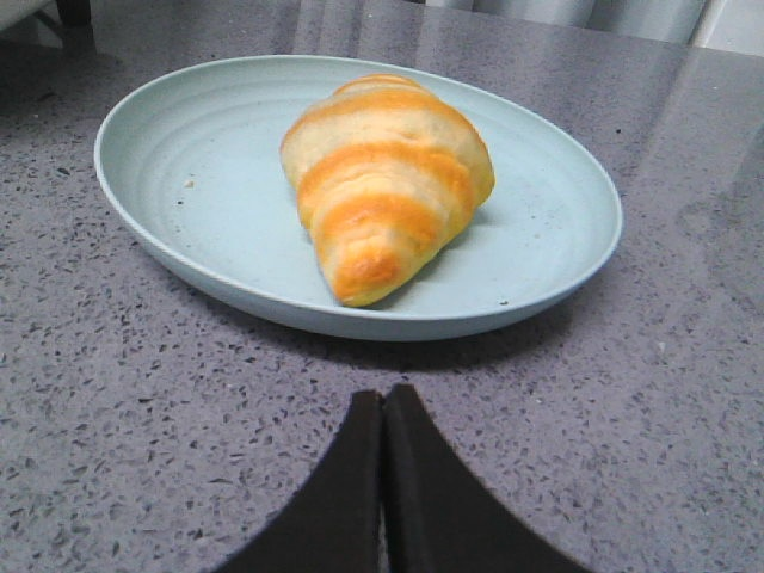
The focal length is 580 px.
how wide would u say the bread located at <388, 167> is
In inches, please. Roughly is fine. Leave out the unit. 3
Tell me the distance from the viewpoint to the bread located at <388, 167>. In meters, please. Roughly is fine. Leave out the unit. 0.21
